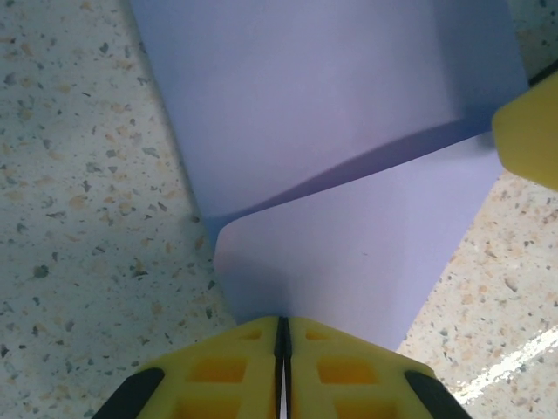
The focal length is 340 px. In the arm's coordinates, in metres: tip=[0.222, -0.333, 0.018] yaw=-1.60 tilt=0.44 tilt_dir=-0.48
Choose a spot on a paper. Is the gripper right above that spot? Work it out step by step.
Paper: pixel (328, 118)
Spot straight below the gripper: (280, 326)
Gap right in the picture ≈ 0.013 m
Gap up in the picture ≈ 0.058 m
Picture right, in the arm's axes = (cos(yaw), sin(yaw)) = (cos(-1.60), sin(-1.60)) = (-0.029, -1.000)
Picture up, in the arm's axes = (-sin(yaw), cos(yaw)) = (1.000, -0.029)
Move = gap right * picture right + gap up * picture up = 0.013 * (-0.029, -1.000) + 0.058 * (1.000, -0.029) = (0.058, -0.015) m
Target = tip + move = (0.222, -0.333) + (0.058, -0.015) = (0.280, -0.348) m
Length of the move = sqrt(0.058^2 + (-0.015)^2) = 0.060 m
Lined up (within 0.02 m)? 0.060 >= 0.02, so no
